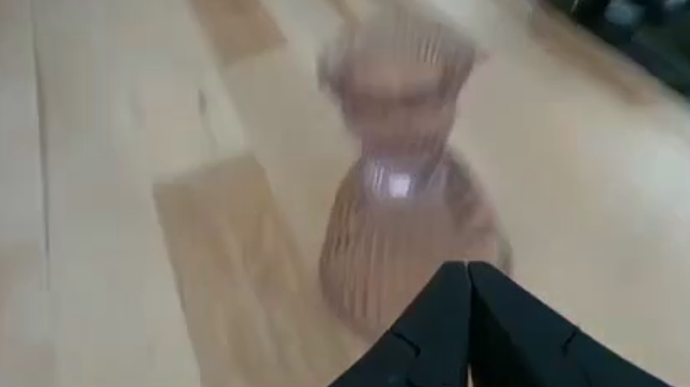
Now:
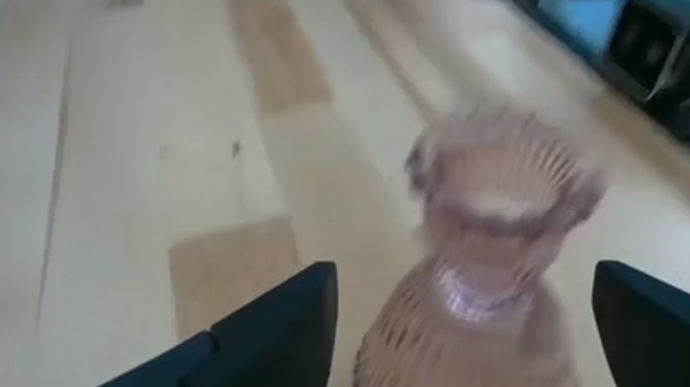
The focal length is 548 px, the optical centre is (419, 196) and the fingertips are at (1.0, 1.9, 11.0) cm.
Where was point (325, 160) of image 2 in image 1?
[284, 100]
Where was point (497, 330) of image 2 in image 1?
[425, 207]
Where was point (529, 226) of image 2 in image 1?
[417, 97]
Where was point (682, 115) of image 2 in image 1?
[609, 19]
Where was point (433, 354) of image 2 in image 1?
[379, 239]
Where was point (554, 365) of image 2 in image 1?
[476, 224]
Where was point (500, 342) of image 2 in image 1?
[430, 215]
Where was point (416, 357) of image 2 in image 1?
[365, 249]
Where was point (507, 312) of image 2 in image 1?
[429, 187]
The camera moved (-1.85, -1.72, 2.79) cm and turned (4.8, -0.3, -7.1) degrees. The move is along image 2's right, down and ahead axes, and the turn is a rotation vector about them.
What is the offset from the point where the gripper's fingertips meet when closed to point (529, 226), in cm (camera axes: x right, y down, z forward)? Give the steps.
Same point in image 1: (417, 97)
Lens distortion: small
Without the rotation = (417, 97) rotated by (-4.8, 0.3, 7.1) degrees = (429, 144)
Disparity in x = 429 - 529 = -100 px
Pixels from centre = 429 - 419 = 10 px
Depth = (focal length * move right - pixels from centre * move ahead) / disparity = (548 * (-1.85) - 10 * 2.79) / (-100) = (-1013.8 - 27.9) / (-100) = -1041.7 / (-100) = 10.4 cm
Right of the camera = (x - centre x) * depth / focal length = (529 - 419) * 10.4 / 548 = 2.1 cm
Down from the camera = (y - centre y) * depth / focal length = (226 - 196) * 10.4 / 548 = 0.6 cm
From the fingertips = (right, down, depth) - fingertips = (2.1, 0.6, 10.4) - (1.0, 1.9, 11.0) = (1.1, -1.3, -0.6) cm
Would closing now pinch that exact spot? maybe
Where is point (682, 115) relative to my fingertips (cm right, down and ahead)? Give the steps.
Same point in image 1: (609, 19)
Lens distortion: small
Without the rotation = (609, 19) rotated by (-4.8, 0.3, 7.1) degrees = (625, 92)
Disparity in x = 625 - 682 = -57 px
Pixels from centre = 625 - 419 = 206 px
Depth = (focal length * move right - pixels from centre * move ahead) / disparity = (548 * (-1.85) - 206 * 2.79) / (-57) = (-1013.8 - 574.74) / (-57) = -1588.54 / (-57) = 27.9 cm
Right of the camera: about 13.5 cm
Down from the camera: about -4.2 cm
From the fingertips = (right, down, depth) - fingertips = (13.5, -4.2, 27.9) - (1.0, 1.9, 11.0) = (12.5, -6.1, 16.9) cm
Would closing now pinch that exact spot? no
